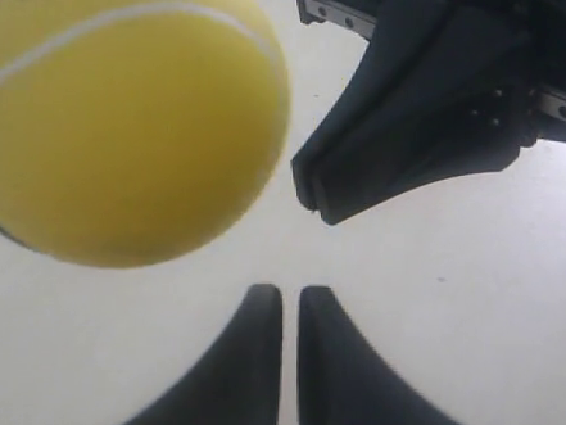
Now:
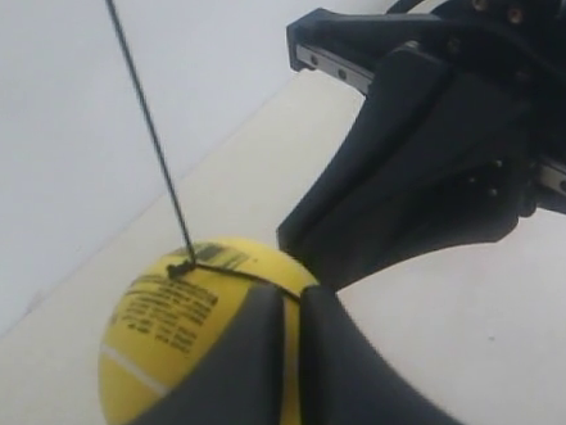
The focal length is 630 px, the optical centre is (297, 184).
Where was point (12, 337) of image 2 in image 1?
out of view
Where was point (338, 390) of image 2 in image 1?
on the gripper
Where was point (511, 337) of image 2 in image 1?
[460, 278]
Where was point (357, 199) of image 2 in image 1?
moved
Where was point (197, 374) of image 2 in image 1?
on the gripper
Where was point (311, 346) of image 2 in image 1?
on the gripper
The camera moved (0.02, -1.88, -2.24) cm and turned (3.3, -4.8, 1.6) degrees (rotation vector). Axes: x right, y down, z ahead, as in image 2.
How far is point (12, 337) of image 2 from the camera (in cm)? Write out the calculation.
Match in image 1: out of view, so can't triangulate
Depth by eye ≈ 48.6 cm
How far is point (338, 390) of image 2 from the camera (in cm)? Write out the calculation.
Match in image 1: it moves with the camera, so can't triangulate
Depth by eye ≈ 7.8 cm
